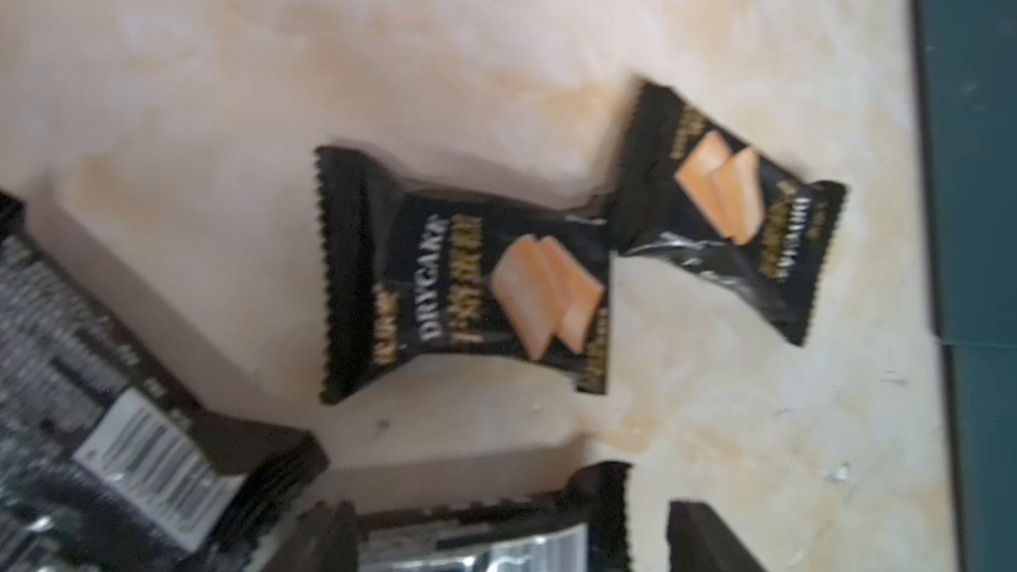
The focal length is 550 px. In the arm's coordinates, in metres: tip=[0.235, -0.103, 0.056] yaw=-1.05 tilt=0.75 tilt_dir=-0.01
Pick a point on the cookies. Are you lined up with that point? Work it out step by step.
Cookies: at (460, 275)
Going straight down, the gripper lands at: (426, 466)
Gap right in the image ≈ 0.003 m
Gap up in the image ≈ 0.043 m
Image right, in the arm's axes = (cos(yaw), sin(yaw)) = (cos(-1.05), sin(-1.05)) = (0.498, -0.867)
Image up, in the arm's axes = (-sin(yaw), cos(yaw)) = (0.867, 0.498)
Move = gap right · image right + gap up · image up = 0.003 · (0.498, -0.867) + 0.043 · (0.867, 0.498) = (0.039, 0.019) m
New position = tip + move = (0.235, -0.103) + (0.039, 0.019) = (0.274, -0.084) m
Distance to move = √(0.039² + 0.019²) = 0.043 m
Lined up (within 0.02 m)? 0.043 ≥ 0.02, so no
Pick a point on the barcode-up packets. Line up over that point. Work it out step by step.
Barcode-up packets: at (4, 417)
Going straight down, the gripper lands at: (426, 466)
Gap right in the image ≈ -0.080 m
Gap up in the image ≈ 0.019 m
Image right, in the arm's axes = (cos(yaw), sin(yaw)) = (cos(-1.05), sin(-1.05)) = (0.498, -0.867)
Image up, in the arm's axes = (-sin(yaw), cos(yaw)) = (0.867, 0.498)
Move = gap right · image right + gap up · image up = -0.080 · (0.498, -0.867) + 0.019 · (0.867, 0.498) = (-0.023, 0.079) m
New position = tip + move = (0.235, -0.103) + (-0.023, 0.079) = (0.212, -0.024) m
Distance to move = √((-0.023)² + 0.079²) = 0.082 m
Lined up to begin with (within 0.02 m)? 0.082 ≥ 0.02, so no
